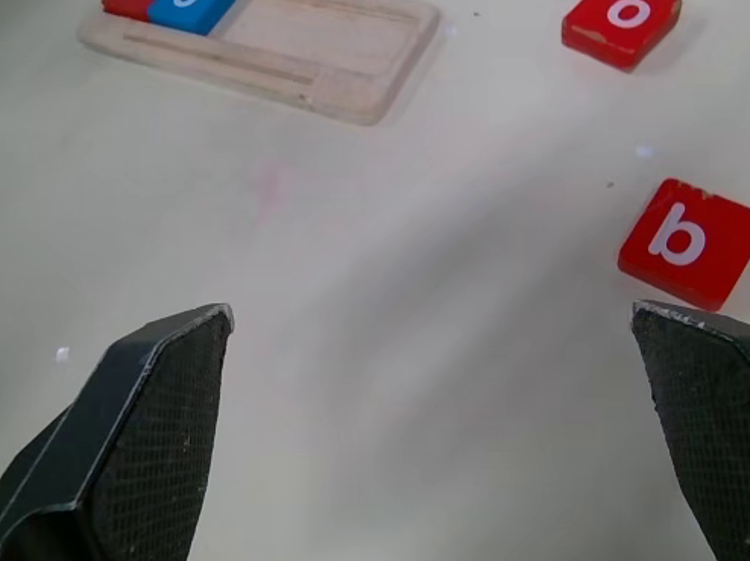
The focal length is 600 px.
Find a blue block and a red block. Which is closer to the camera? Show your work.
Blue block: pixel (196, 0), depth ≈ 26.9 cm
Red block: pixel (691, 243), depth ≈ 16.4 cm
Depths: 16.4 < 26.9
Closer to the camera: red block
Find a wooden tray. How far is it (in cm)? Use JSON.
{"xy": [331, 50], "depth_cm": 24.0}
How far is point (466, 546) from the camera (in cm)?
14.7
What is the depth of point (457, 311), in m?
0.18
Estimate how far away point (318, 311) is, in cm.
19.2
